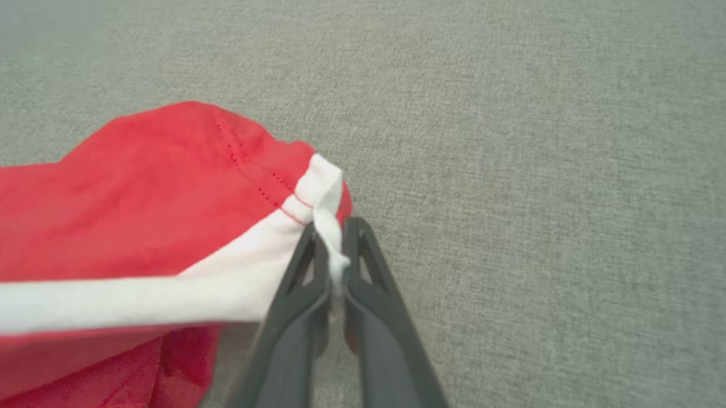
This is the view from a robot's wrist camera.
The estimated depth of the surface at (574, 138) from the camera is 177 millimeters.
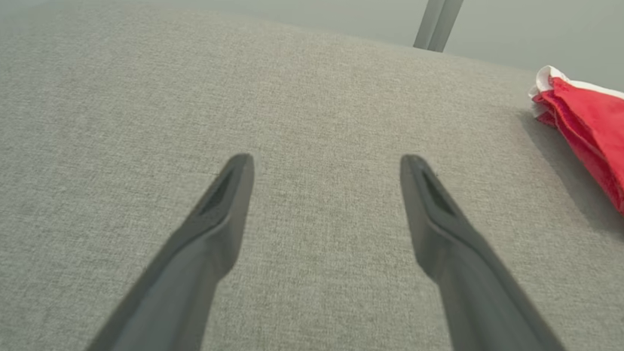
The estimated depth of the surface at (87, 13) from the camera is 347 millimeters.
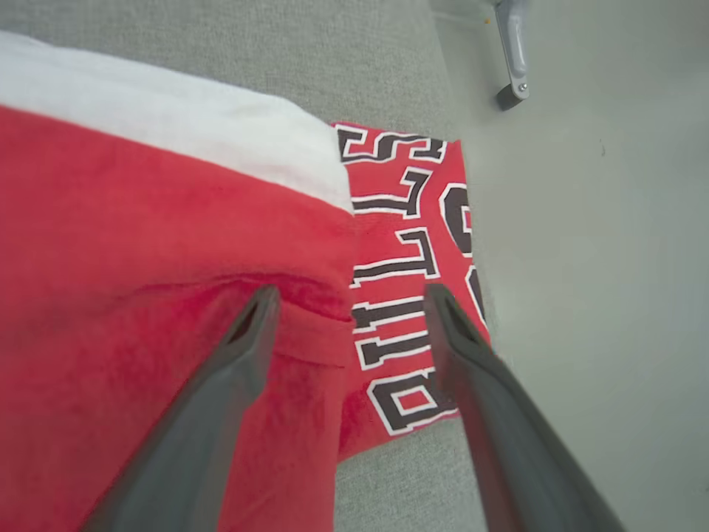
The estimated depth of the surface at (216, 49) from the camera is 182 millimeters.
